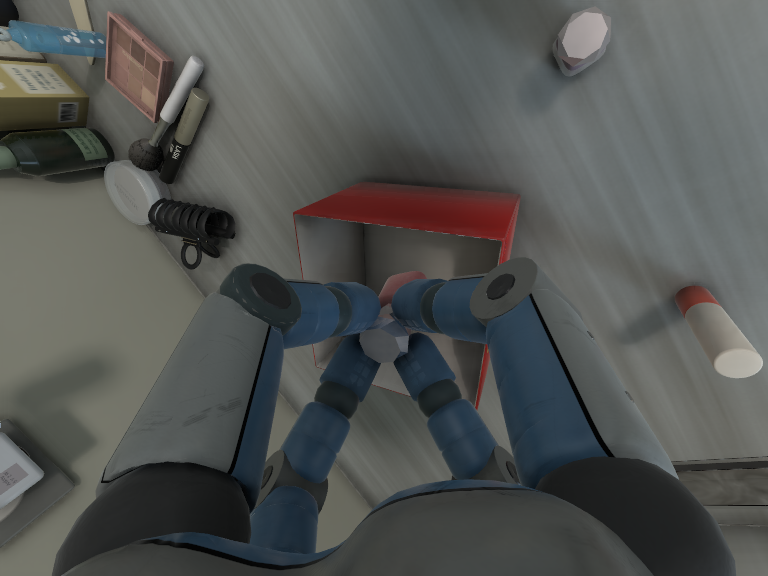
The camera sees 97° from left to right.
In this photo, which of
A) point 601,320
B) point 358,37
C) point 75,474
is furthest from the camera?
point 75,474

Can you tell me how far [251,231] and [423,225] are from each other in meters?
0.252

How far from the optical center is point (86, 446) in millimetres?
328

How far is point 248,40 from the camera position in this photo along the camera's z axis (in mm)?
278

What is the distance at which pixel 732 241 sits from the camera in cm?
21.1

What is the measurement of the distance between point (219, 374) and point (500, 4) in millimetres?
256

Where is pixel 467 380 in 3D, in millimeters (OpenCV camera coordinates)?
(64, 71, 262)

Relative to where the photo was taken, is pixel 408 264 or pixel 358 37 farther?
pixel 408 264

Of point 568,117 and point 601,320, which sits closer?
point 568,117

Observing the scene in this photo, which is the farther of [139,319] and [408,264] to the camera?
[139,319]

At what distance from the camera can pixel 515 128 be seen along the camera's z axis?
231 millimetres

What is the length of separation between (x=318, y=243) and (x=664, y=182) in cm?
22.8

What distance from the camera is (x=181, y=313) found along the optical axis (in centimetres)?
43.8

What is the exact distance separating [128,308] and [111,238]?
0.294 feet

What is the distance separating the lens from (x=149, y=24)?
0.308 metres

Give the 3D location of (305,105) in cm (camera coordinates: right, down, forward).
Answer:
(-6.5, -15.2, 28.3)

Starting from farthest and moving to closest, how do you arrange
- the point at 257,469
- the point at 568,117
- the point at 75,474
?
the point at 75,474 → the point at 568,117 → the point at 257,469

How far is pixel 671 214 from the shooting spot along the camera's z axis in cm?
21.7

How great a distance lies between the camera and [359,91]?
0.261m

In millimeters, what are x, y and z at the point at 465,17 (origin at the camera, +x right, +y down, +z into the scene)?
(51, -171, 214)

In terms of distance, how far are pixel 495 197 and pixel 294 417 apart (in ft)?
1.391

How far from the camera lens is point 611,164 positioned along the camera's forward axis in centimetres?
21.8

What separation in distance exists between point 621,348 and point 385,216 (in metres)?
0.218
